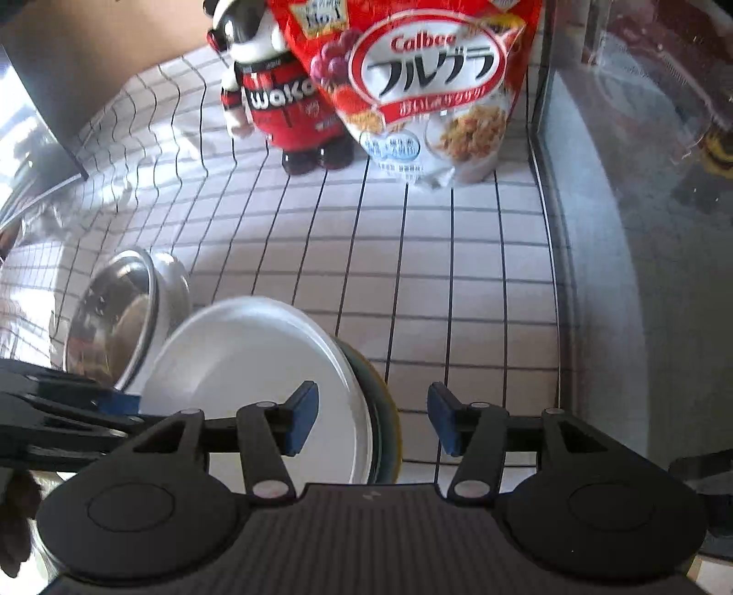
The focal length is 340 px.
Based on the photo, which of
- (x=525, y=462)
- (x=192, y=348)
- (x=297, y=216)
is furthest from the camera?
(x=297, y=216)

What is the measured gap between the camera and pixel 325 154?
1.176 ft

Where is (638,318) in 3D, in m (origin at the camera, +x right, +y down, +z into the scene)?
(0.128, 0.005, 0.128)

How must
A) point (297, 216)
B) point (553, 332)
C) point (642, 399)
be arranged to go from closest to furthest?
point (642, 399) → point (553, 332) → point (297, 216)

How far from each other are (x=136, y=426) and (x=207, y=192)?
0.364m

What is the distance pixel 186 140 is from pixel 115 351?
295 mm

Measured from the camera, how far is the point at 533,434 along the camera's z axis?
0.269 ft

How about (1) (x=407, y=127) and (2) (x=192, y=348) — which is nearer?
(2) (x=192, y=348)

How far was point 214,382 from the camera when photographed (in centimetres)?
17.6

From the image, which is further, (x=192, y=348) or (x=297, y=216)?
(x=297, y=216)

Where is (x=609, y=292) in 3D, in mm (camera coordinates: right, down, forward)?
(138, -10, 164)

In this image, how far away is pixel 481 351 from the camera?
0.863ft

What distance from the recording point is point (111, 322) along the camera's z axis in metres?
0.314

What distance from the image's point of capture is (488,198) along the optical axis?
31.9 cm

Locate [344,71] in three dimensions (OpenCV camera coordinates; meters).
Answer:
(-0.022, -0.195, 0.231)

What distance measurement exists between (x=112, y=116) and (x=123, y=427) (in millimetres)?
547

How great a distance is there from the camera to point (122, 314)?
32.2cm

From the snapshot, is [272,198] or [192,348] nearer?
[192,348]

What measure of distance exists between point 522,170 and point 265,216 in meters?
0.290

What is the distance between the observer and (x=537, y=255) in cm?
28.6

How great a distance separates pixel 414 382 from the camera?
0.263 meters

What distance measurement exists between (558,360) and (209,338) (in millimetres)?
253

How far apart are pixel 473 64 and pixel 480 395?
276 mm
